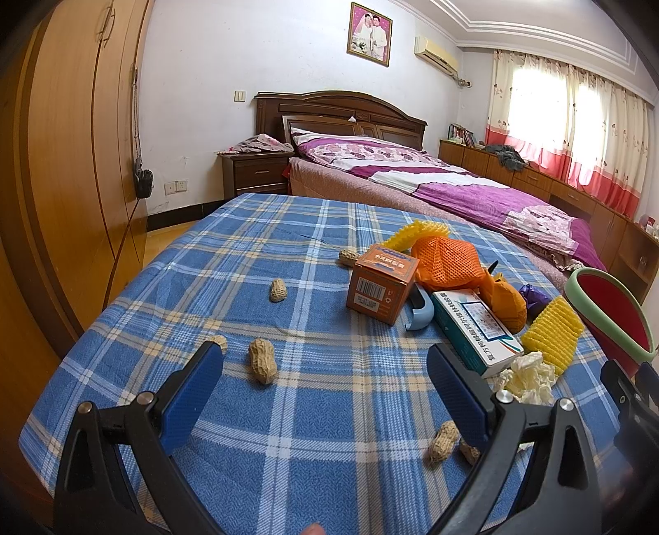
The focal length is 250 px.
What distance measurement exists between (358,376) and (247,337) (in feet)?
0.276

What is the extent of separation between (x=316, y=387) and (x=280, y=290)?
0.096 metres

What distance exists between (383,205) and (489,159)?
2.541 metres

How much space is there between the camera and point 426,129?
107.23 inches

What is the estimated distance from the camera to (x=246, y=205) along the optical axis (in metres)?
0.416

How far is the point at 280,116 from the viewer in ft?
5.622

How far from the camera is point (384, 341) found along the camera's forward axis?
7.19 inches

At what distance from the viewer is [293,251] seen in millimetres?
292

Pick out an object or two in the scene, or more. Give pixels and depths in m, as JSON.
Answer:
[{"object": "checked bench", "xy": [313, 412], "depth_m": 0.131}]

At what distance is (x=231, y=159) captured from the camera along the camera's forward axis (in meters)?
1.436

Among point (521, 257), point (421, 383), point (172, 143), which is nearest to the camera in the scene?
point (421, 383)

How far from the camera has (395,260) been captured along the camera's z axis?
20.1 centimetres

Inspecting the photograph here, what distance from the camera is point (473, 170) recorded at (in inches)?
106.34

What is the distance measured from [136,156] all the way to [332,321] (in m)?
1.614

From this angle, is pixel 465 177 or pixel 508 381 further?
pixel 465 177

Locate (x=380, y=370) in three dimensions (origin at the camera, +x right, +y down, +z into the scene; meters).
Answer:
(0.037, 0.066, 0.160)

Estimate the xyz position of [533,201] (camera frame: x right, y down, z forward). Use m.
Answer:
(1.516, -0.521, 1.333)

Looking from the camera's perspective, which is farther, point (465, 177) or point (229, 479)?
point (465, 177)
